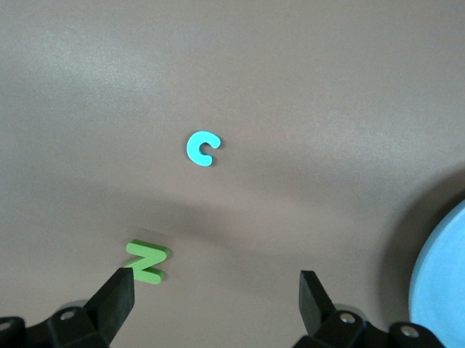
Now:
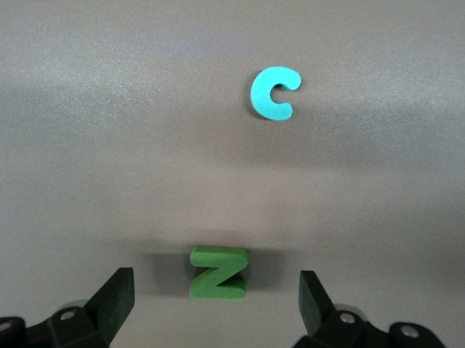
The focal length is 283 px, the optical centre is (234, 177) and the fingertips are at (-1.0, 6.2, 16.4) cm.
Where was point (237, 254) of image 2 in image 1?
[160, 250]
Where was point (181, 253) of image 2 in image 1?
[120, 242]
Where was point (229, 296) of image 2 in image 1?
[149, 279]
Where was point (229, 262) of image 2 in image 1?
[153, 254]
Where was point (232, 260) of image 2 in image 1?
[156, 254]
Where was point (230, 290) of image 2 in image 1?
[150, 275]
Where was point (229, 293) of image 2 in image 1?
[149, 277]
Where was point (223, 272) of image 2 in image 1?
[147, 261]
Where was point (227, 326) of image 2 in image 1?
[144, 302]
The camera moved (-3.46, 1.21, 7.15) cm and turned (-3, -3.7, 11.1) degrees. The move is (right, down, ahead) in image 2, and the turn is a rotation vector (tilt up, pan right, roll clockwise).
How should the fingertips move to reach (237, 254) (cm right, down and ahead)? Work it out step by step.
Match in image 1: (160, 250)
Lens distortion: small
With the camera's turn undone = (160, 250) rotated by (3, 3.7, -11.1) degrees = (193, 244)
Disparity in x = 193 − 237 = -44 px
Pixels from centre = 193 − 234 = -41 px
Depth = (focal length × move right − pixels from centre × move ahead) ÷ disparity = (283 × (-3.46) − (-41) × 7.15) ÷ (-44) = (-979.18 − (-293.15)) ÷ (-44) = -686.03 ÷ (-44) = 15.6 cm
Right of the camera = (x − centre x) × depth ÷ focal length = (237 − 234) × 15.6 ÷ 283 = 0.2 cm
Down from the camera = (y − centre y) × depth ÷ focal length = (254 − 177) × 15.6 ÷ 283 = 4.2 cm
Offset = (right, down, depth) − fingertips = (0.2, 4.2, 15.6) − (-1.0, 6.2, 16.4) = (1.2, -2.0, -0.8) cm
Between the fingers? no
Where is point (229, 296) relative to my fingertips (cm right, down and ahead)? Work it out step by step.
Match in image 1: (149, 279)
Lens distortion: small
With the camera's turn undone = (149, 279) rotated by (3, 3.7, -11.1) degrees = (189, 273)
Disparity in x = 189 − 229 = -40 px
Pixels from centre = 189 − 234 = -45 px
Depth = (focal length × move right − pixels from centre × move ahead) ÷ disparity = (283 × (-3.46) − (-45) × 7.15) ÷ (-40) = (-979.18 − (-321.75)) ÷ (-40) = -657.43 ÷ (-40) = 16.4 cm
Right of the camera = (x − centre x) × depth ÷ focal length = (229 − 234) × 16.4 ÷ 283 = -0.3 cm
Down from the camera = (y − centre y) × depth ÷ focal length = (296 − 177) × 16.4 ÷ 283 = 6.9 cm
Offset = (right, down, depth) − fingertips = (-0.3, 6.9, 16.4) − (-1.0, 6.2, 16.4) = (0.7, 0.7, 0.0) cm
Between the fingers? yes
